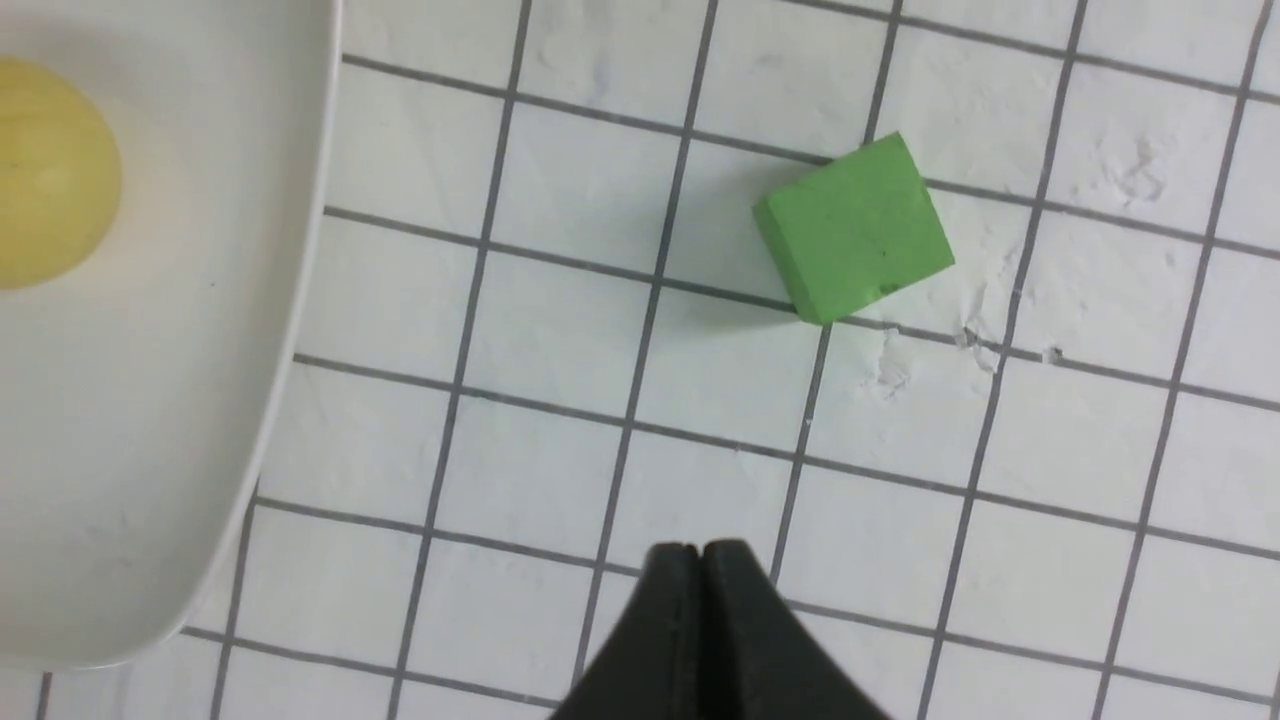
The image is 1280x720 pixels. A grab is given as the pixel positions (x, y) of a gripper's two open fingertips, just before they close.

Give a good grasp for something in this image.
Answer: [[738, 287], [938, 194]]

